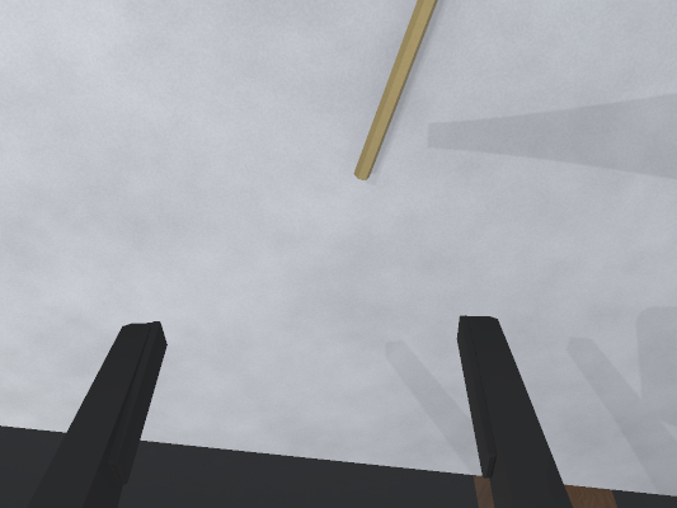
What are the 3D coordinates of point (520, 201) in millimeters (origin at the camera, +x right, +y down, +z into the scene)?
(65, -19, 224)

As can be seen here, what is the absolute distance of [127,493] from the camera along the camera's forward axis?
2078 mm

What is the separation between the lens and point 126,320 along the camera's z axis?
26.4 cm

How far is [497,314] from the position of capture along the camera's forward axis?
260 millimetres

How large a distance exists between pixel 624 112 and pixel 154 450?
194.1 cm

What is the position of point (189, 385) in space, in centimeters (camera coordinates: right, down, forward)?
(-6.8, 6.0, 29.1)

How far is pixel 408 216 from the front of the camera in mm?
228

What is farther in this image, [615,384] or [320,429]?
[320,429]

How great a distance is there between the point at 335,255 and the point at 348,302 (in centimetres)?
2.5

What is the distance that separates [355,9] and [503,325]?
0.15m

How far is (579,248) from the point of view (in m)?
0.24

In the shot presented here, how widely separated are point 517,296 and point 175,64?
156 millimetres

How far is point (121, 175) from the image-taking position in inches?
8.59

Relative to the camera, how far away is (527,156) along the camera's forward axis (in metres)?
0.21

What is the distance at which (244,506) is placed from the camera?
2.13 meters

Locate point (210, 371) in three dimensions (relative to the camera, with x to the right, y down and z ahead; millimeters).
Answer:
(-57, 52, 285)

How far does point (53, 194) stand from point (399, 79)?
0.418ft

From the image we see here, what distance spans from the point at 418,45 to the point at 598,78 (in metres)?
0.06

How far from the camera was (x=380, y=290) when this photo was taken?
252 millimetres
